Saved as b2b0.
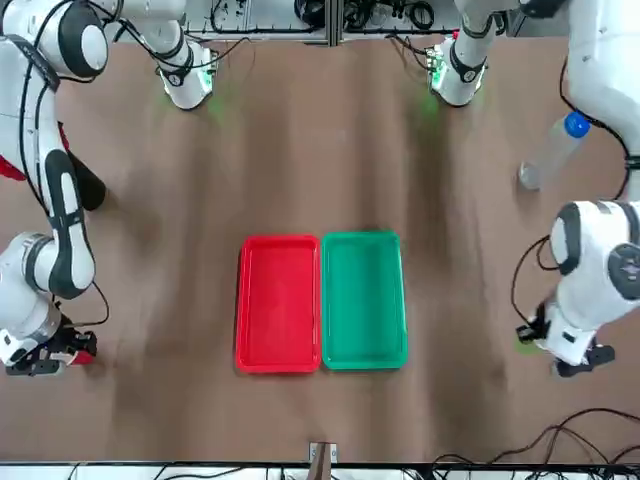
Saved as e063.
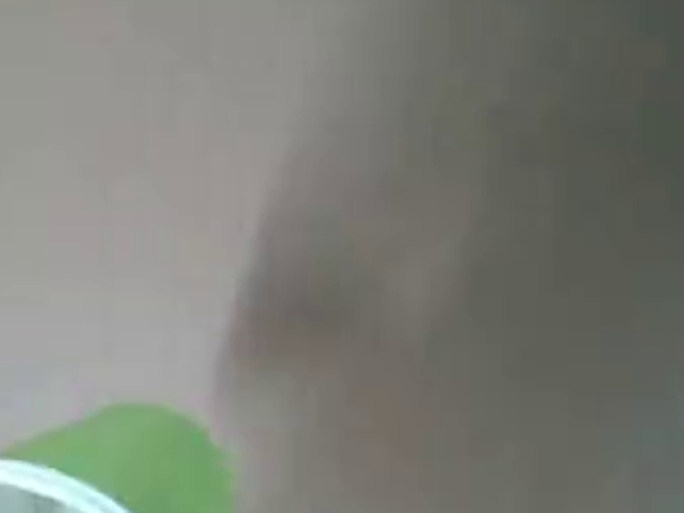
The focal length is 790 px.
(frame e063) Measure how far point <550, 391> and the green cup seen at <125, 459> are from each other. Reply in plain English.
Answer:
I'd say 8.7 inches.
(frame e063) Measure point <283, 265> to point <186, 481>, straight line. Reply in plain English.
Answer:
My estimate is 6.6 inches.
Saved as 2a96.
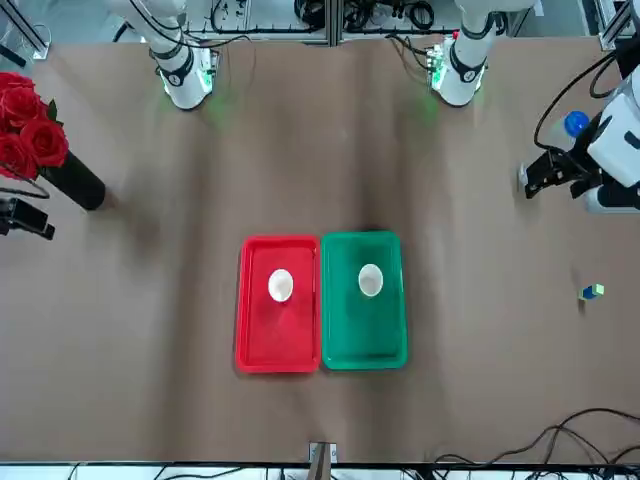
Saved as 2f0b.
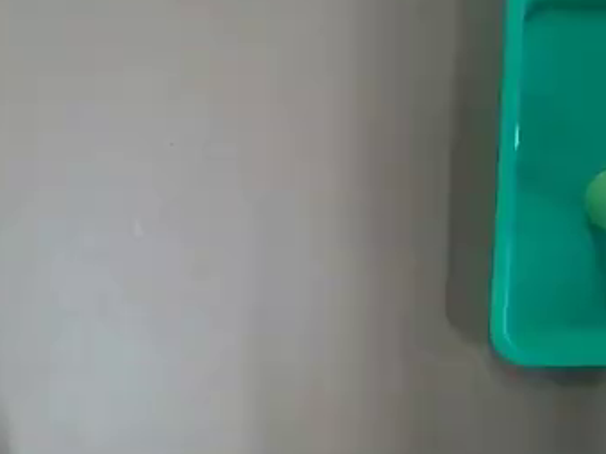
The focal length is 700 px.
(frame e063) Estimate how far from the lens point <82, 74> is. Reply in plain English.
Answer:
Looks like 13.0 inches.
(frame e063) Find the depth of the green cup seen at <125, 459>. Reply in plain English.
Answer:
Roughly 5.9 inches from the viewpoint.
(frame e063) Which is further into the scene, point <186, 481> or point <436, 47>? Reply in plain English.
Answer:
Point <436, 47> sits farther back.
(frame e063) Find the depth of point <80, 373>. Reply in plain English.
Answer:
Around 12.7 inches.
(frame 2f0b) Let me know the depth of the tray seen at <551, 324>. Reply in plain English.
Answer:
Looks like 24.6 inches.
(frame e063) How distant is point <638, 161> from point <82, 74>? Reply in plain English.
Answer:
Close to 9.1 inches.
